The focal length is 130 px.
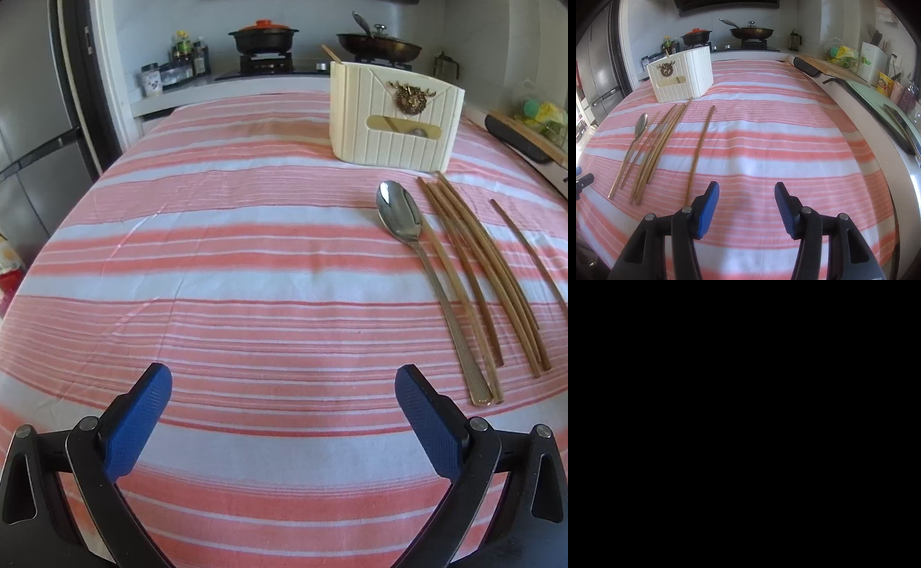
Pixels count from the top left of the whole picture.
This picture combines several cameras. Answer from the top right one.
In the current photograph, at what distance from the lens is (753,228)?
114 millimetres

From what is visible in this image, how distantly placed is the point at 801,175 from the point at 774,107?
6.15 inches

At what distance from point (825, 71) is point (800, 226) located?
1.377ft

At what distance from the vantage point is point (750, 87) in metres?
0.33

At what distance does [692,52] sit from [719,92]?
12.7 cm

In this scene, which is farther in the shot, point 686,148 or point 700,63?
point 700,63

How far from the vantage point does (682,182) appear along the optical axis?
15.1 cm

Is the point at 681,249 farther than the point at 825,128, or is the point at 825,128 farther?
the point at 825,128

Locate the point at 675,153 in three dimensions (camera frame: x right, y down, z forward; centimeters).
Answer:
(-10.8, 0.8, 18.2)

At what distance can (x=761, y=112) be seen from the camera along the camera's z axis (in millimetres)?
246

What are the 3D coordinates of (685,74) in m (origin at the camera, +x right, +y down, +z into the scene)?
(-0.141, -0.174, 0.250)

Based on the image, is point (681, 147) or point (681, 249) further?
point (681, 147)

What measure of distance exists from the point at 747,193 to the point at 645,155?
180 millimetres

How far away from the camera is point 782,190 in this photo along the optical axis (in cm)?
9.9

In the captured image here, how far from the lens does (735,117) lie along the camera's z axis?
0.771ft

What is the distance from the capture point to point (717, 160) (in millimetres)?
174

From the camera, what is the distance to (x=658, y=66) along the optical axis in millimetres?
223
